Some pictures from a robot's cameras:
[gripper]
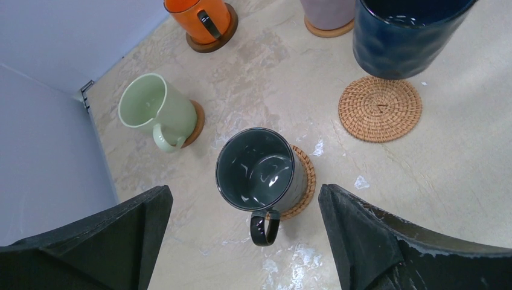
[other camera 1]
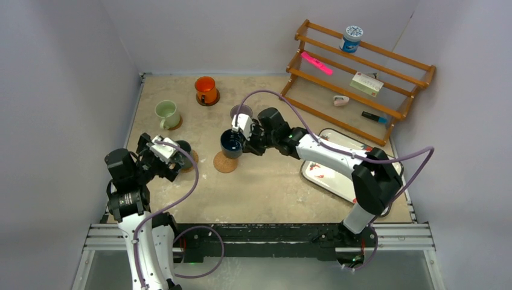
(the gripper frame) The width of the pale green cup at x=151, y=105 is 8 cm.
